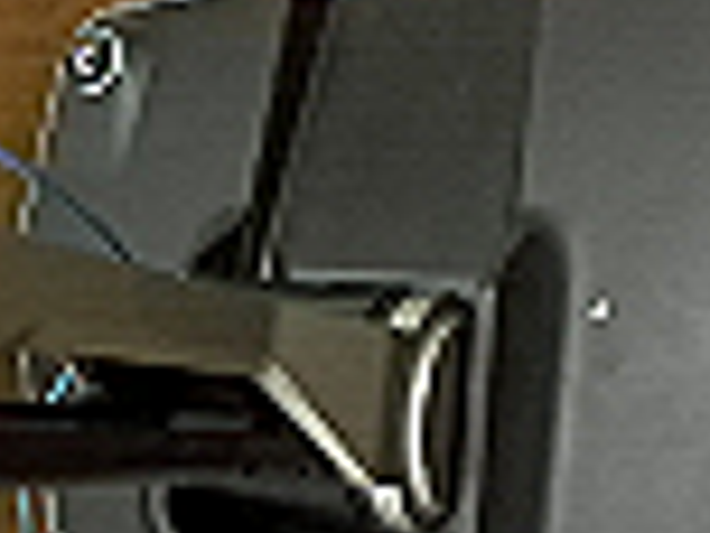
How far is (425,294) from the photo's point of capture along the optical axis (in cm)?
45.0

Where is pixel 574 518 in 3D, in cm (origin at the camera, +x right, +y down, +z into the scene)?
(11.2, 12.8, 42.8)

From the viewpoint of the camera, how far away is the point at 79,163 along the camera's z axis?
67.0cm

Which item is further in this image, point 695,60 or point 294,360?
point 695,60

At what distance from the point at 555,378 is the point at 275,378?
17.1 centimetres

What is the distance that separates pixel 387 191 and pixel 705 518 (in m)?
0.275

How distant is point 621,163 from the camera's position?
1.505 feet

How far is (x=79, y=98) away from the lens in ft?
2.252

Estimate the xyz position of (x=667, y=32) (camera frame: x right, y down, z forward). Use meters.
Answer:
(0.174, -0.130, 0.464)

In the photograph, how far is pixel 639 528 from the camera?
41.5 centimetres

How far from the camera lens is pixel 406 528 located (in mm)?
414

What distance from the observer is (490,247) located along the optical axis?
0.511 metres

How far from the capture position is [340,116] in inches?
23.64

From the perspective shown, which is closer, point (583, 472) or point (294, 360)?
point (294, 360)

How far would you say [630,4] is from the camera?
477 mm

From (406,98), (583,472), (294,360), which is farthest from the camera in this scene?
(406,98)

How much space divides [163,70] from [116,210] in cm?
11.5

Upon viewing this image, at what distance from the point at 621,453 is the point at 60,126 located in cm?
50.0

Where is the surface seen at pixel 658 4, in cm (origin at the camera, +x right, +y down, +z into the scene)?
(17.0, -14.7, 47.0)

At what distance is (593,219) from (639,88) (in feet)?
0.257

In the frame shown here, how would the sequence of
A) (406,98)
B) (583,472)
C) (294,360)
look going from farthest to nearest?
(406,98), (583,472), (294,360)

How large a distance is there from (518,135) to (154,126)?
27.9 cm

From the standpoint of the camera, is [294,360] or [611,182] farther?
[611,182]
